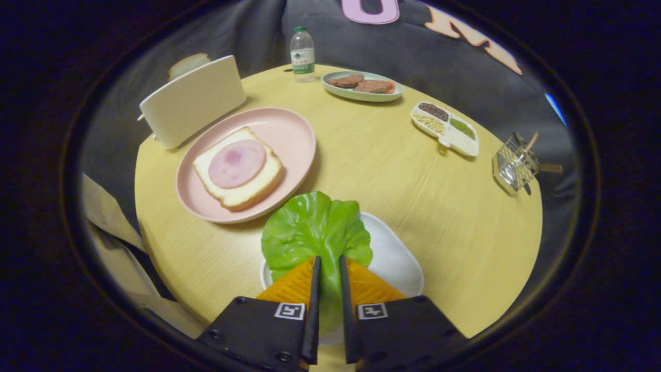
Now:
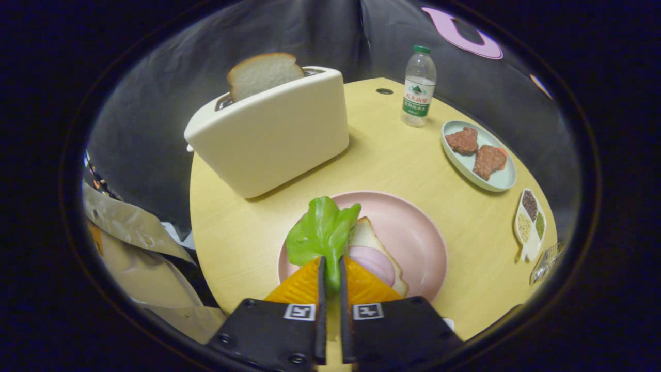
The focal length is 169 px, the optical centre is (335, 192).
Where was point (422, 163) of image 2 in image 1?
[304, 99]
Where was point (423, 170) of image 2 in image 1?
[304, 102]
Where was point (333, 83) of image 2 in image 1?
[228, 61]
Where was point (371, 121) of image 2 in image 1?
[270, 87]
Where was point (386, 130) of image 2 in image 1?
[280, 89]
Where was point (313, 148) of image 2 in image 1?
[218, 101]
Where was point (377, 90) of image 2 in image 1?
[284, 70]
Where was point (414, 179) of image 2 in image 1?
[295, 108]
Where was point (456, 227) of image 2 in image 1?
[334, 127]
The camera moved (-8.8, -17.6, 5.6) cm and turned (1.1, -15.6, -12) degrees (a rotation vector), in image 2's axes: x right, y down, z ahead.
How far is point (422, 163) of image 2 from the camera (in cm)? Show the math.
In image 1: (304, 99)
Lens distortion: too large to triangulate
Depth ≈ 27.7 cm
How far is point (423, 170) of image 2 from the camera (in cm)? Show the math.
In image 1: (304, 102)
Lens distortion: too large to triangulate
Depth ≈ 26.9 cm
